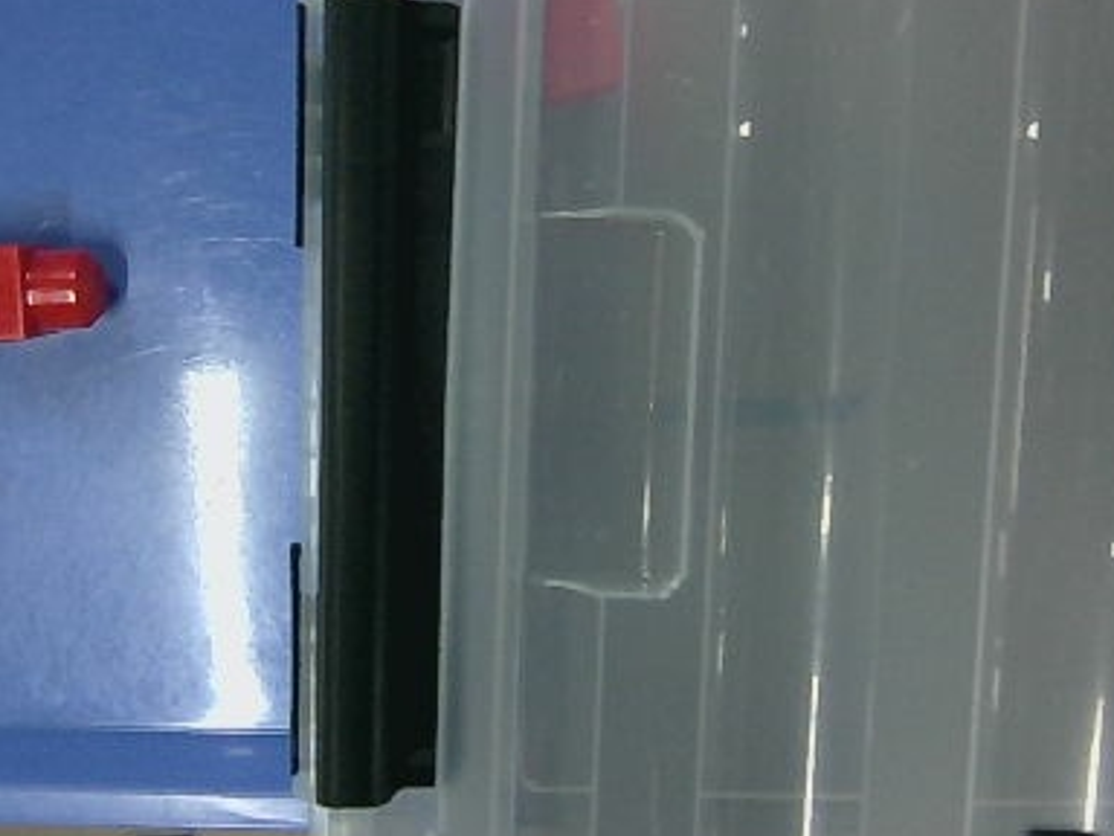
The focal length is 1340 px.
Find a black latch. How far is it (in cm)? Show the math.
Location: (387, 44)
Edges: (320, 398), (442, 401)
Apparent span = sqrt((442 - 320)^2 + (401 - 398)^2) = 122 px
True span ≈ 2.7 cm
Depth = focal length * true span / apparent span = 1340 * 2.7 / 122 = 29.7 cm
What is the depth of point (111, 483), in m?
0.469
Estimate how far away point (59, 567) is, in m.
0.471
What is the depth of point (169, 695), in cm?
47.5
